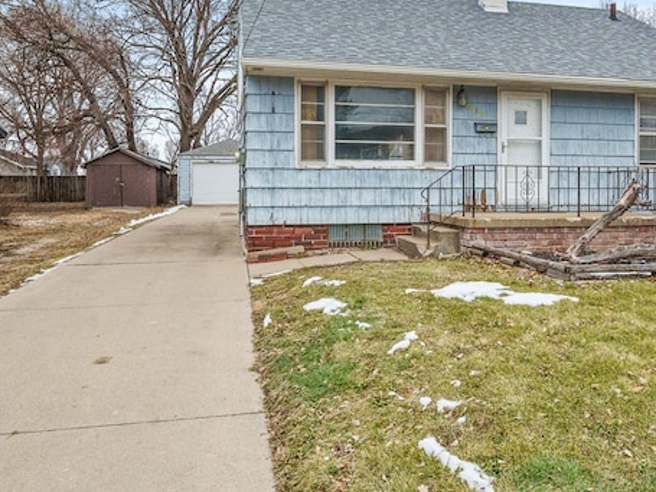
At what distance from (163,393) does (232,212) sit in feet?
72.5

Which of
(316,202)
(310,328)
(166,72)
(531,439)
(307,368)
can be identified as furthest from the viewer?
(166,72)

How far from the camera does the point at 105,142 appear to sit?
41062mm

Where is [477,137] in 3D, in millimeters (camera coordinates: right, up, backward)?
(2675, 1928, -11178)

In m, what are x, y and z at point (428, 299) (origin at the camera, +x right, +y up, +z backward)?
(0.94, -0.47, -5.89)

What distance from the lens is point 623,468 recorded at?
9.27 ft

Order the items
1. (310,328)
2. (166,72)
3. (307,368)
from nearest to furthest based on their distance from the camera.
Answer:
(307,368)
(310,328)
(166,72)

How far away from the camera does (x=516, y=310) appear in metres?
5.32

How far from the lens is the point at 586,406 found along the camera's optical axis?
347cm

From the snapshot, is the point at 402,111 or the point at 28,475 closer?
the point at 28,475

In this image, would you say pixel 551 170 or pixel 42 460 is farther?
pixel 551 170

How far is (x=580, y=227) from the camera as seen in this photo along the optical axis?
31.3 ft

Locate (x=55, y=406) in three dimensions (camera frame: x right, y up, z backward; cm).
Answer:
(-175, -103, -446)

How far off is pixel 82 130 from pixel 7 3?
951 centimetres

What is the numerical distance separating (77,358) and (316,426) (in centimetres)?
262

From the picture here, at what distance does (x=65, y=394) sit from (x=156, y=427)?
38.5 inches

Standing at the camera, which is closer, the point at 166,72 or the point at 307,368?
the point at 307,368

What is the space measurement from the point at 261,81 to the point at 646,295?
684cm

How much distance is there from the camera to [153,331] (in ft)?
20.9

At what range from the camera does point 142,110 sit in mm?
35948

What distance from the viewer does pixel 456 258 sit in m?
8.80

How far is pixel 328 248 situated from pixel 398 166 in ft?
6.04

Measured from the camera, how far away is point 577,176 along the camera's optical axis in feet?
37.2
